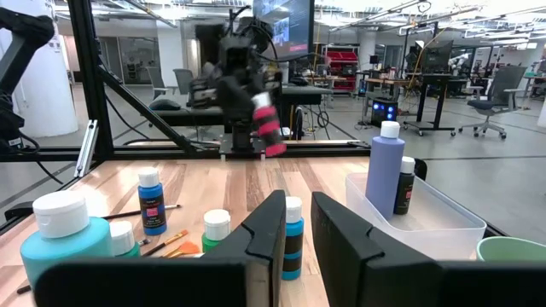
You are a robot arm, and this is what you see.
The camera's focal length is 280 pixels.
Quick check: how far is point x=127, y=41 from point x=473, y=195? [meters] Number only.
5.15
What is the distance between point x=381, y=49 and point x=382, y=31, measured point to point? [meters] Number only.
0.32
So how far away from us is point x=127, y=41 in this picture? [meters] Number only.
4.48
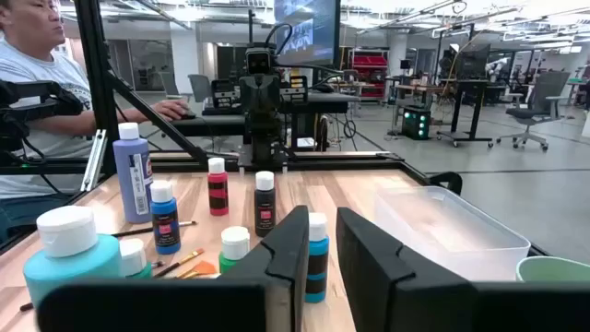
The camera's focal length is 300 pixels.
Quick check: how far is point x=311, y=185 from point x=477, y=26? [meters] Number only.
5.62
What is the distance between point x=489, y=170 and point x=443, y=240, measured point to point? [meters] Number only.
3.64
So how far away from us is point x=443, y=240 in this picture? [meters] Number only.
0.47
